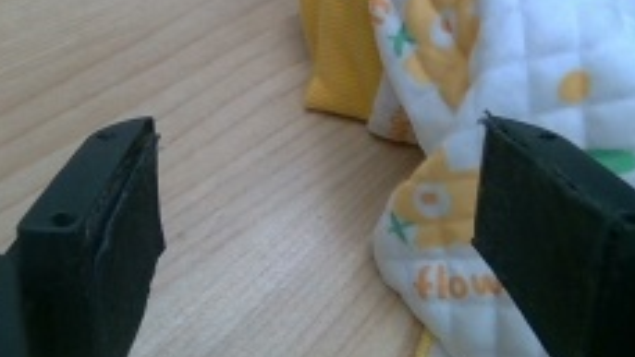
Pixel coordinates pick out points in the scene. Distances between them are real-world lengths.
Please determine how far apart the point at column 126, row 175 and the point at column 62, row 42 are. around 5.3 in
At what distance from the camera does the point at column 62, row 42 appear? around 7.7 in
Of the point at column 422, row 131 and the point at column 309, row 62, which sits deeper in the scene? the point at column 309, row 62
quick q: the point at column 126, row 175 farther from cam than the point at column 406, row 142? nope
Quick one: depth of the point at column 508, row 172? around 3.7 in
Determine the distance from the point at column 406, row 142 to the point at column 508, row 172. around 4.2 in
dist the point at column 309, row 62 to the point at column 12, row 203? around 4.2 in
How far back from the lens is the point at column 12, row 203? around 6.5 in
